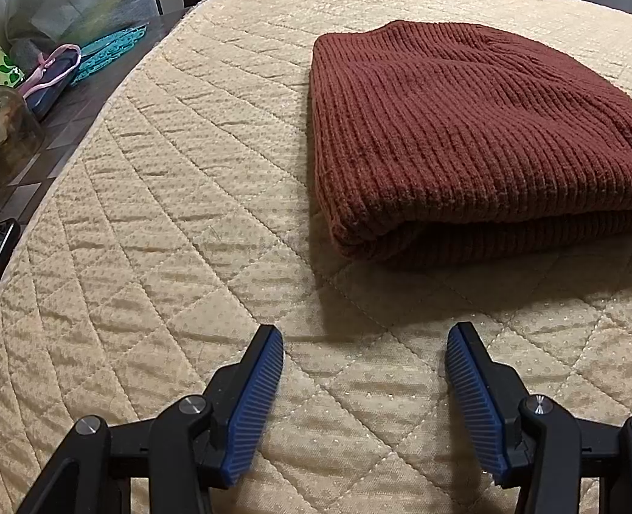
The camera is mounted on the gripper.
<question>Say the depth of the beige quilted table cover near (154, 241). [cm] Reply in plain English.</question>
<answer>The beige quilted table cover near (154, 241) lies at roughly 17.1 cm from the camera.</answer>
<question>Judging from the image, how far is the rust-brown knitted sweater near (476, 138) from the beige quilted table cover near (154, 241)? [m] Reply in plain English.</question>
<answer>The 3D distance between the rust-brown knitted sweater near (476, 138) and the beige quilted table cover near (154, 241) comes to 0.149 m.</answer>
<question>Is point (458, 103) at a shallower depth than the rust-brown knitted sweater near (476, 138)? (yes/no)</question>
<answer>No</answer>
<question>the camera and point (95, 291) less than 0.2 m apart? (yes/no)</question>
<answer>Yes</answer>
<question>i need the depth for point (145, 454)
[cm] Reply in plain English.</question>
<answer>Point (145, 454) has a depth from the camera of 7.0 cm.</answer>
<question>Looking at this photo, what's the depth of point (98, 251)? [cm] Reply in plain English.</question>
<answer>The depth of point (98, 251) is 17.3 cm.</answer>
